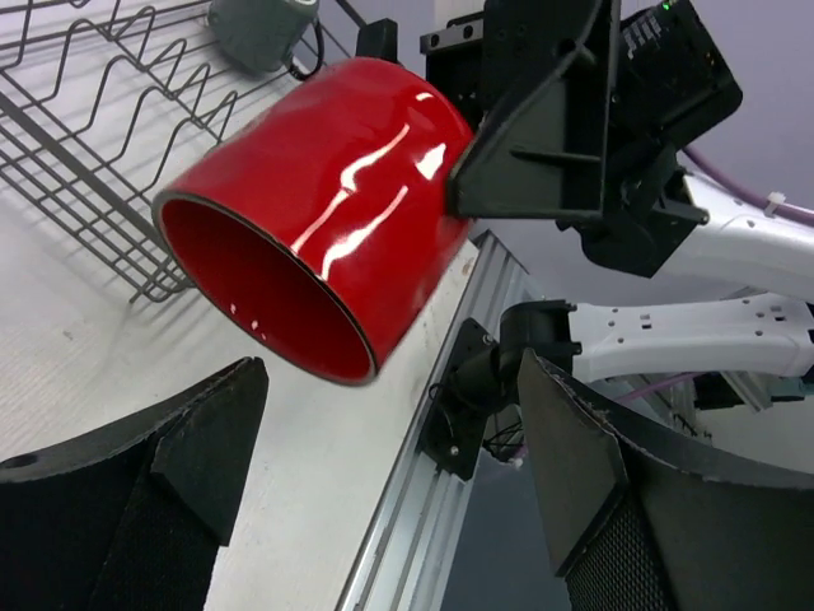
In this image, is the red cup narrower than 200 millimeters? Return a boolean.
true

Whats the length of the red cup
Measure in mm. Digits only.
114

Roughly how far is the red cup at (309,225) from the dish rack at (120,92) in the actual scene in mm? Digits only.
409

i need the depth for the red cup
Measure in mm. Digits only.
137

